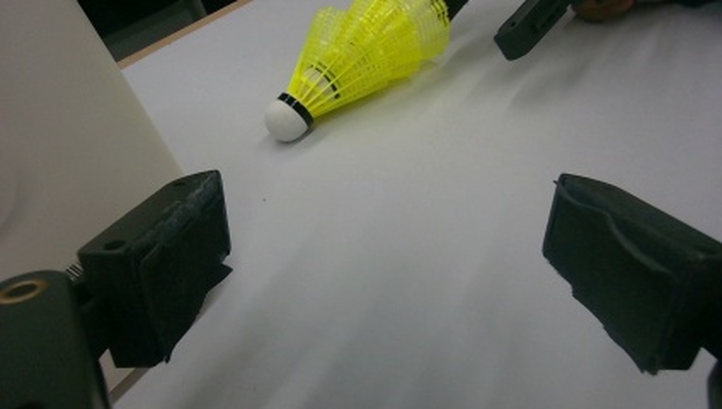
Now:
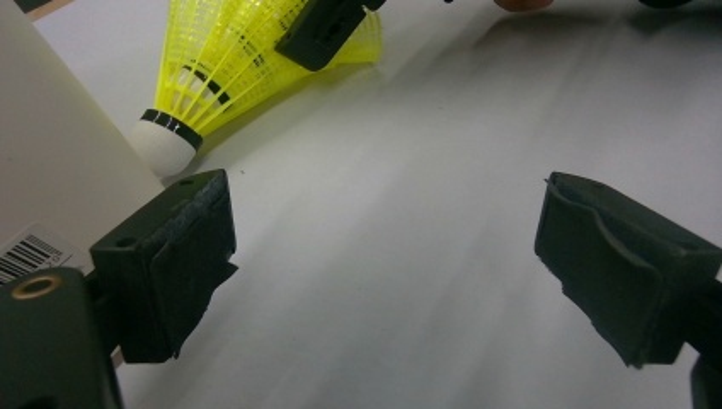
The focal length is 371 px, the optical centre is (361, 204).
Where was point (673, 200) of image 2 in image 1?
hidden
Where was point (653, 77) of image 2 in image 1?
[609, 111]
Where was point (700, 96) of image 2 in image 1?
[649, 124]
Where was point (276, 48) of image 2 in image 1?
moved
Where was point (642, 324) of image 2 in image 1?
on the gripper
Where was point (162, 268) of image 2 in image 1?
on the gripper
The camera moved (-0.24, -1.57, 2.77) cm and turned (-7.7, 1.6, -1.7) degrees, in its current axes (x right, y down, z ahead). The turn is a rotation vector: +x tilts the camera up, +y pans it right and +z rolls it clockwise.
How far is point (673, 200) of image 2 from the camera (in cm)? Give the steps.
Match in image 1: hidden, so can't triangulate
Depth ≈ 13.6 cm
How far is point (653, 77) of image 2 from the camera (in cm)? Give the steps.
Match in image 1: (609, 111)
Lens distortion: small
With the camera's turn undone = (609, 111) rotated by (7.7, -1.6, 1.7) degrees = (608, 66)
Parallax in x = 608 − 653 = -45 px
Pixels from centre = 608 − 361 = 247 px
Depth = (focal length × move right − pixels from centre × move ahead) / parallax = (371 × (-0.24) − 247 × 2.77) / (-45) = (-89.04 − 684.19) / (-45) = -773.23 / (-45) = 17.2 cm
